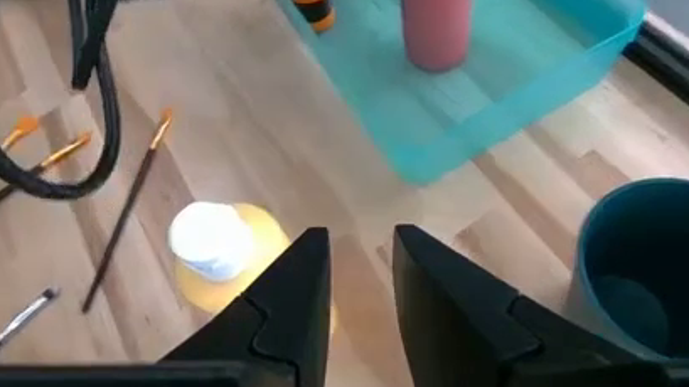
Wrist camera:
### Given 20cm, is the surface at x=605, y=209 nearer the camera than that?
No

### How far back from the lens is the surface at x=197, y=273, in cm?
22.4cm

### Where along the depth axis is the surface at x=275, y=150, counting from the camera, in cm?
41.3cm

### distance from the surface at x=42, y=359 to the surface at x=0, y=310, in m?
0.057m

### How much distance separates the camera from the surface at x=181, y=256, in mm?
208mm

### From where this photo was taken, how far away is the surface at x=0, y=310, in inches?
15.4in

